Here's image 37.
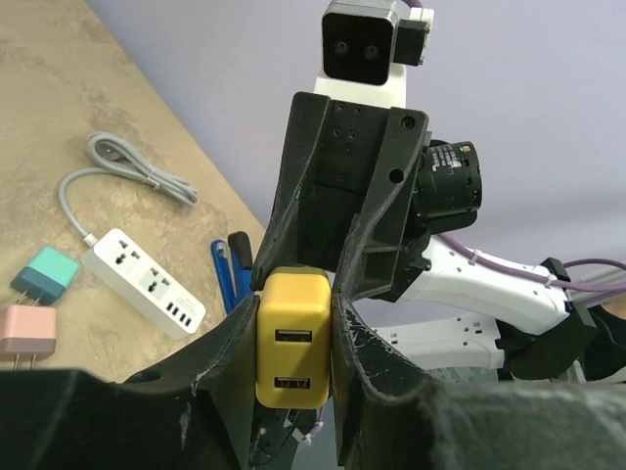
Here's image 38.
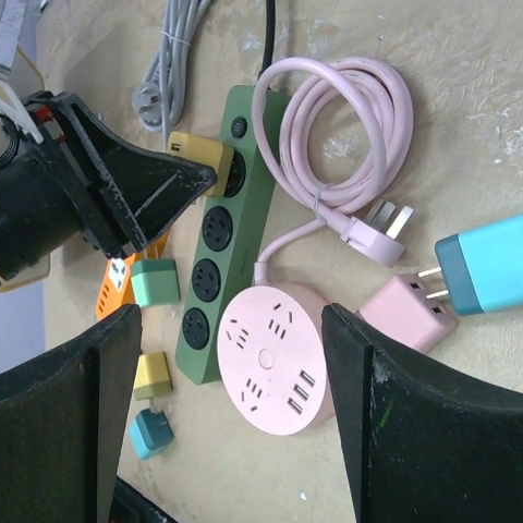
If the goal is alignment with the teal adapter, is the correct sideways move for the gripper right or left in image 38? right
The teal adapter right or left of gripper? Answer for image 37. left
